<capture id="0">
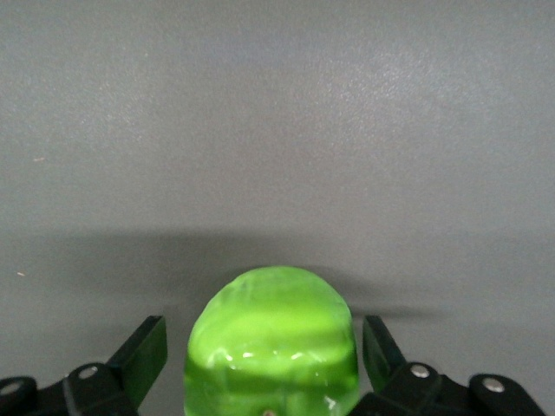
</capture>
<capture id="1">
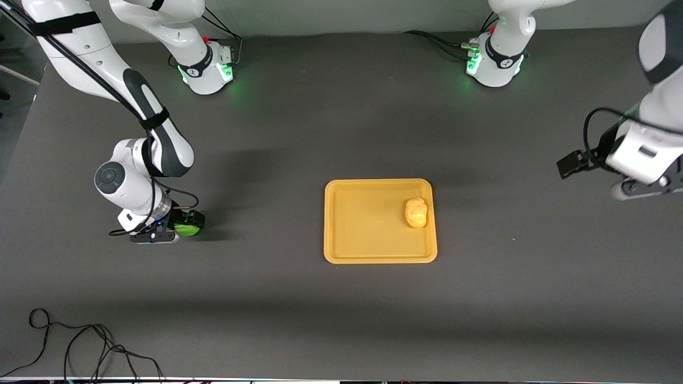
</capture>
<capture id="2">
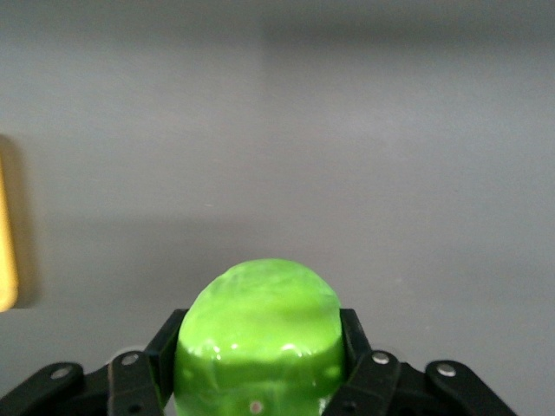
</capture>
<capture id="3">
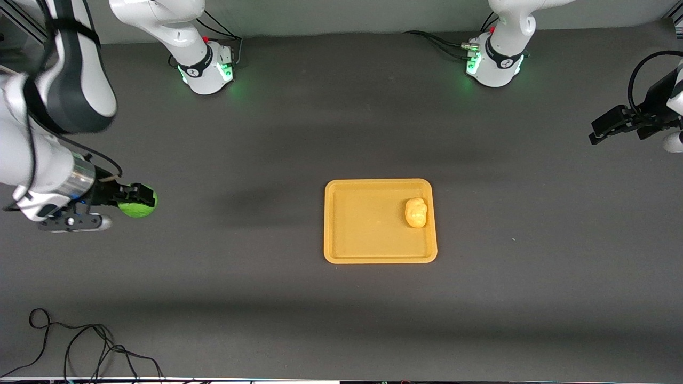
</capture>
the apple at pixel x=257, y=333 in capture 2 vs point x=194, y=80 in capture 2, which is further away point x=194, y=80 in capture 2
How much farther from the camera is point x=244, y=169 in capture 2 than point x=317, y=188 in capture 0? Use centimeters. 28.6
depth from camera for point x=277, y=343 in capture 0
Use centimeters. 11.5
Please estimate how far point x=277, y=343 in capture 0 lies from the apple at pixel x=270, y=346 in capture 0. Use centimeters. 0.3
